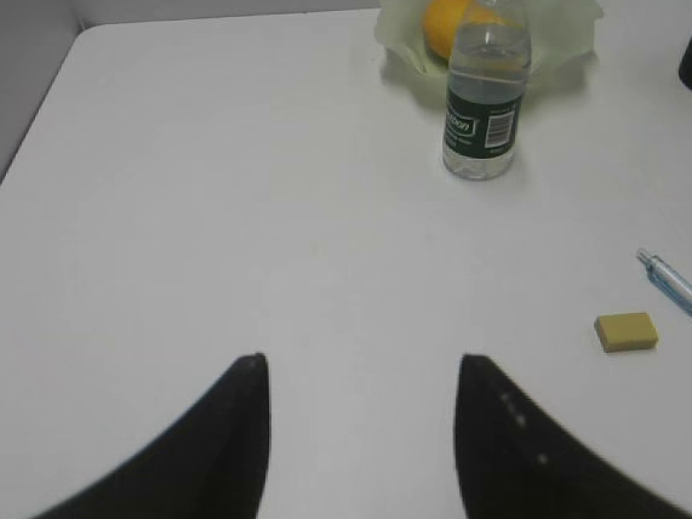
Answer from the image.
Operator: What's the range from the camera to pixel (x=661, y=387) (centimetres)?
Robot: The camera is 37.0 cm from pixel (x=661, y=387).
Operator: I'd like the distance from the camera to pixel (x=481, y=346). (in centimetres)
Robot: 39.4 cm, roughly.
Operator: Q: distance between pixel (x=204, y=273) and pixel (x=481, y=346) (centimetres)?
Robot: approx 20.6 cm
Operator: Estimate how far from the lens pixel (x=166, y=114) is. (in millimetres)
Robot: 571 mm.
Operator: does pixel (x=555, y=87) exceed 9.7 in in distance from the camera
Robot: yes
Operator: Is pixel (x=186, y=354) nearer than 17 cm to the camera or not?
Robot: no
